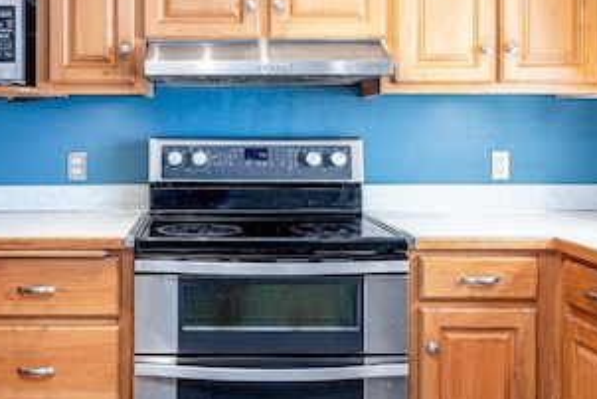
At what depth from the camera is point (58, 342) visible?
243cm

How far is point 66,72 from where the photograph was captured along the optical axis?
110 inches

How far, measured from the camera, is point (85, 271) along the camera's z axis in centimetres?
243

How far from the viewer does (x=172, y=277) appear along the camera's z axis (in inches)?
96.3

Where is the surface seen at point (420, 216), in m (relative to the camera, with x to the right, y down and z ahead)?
(0.41, 0.06, 3.16)

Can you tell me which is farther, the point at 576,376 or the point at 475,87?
the point at 475,87

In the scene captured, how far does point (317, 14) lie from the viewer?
9.51 ft

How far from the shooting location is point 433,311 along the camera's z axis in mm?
2563

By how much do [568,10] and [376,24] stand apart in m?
0.60

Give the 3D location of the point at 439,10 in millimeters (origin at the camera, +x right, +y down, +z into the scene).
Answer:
(433, -584, 2943)

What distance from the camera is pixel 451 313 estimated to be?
8.43 feet

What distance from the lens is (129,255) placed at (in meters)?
2.45

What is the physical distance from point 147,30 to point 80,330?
975 millimetres

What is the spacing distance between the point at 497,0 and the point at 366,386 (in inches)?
50.9

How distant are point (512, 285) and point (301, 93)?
103cm

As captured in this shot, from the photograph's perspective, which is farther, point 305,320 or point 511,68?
point 511,68

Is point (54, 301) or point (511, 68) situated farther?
point (511, 68)

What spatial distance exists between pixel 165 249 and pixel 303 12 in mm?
922

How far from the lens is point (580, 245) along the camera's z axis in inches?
96.0

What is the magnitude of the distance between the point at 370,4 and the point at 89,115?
3.31 feet

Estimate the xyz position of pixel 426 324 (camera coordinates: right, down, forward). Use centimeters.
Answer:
(35, 35, 256)
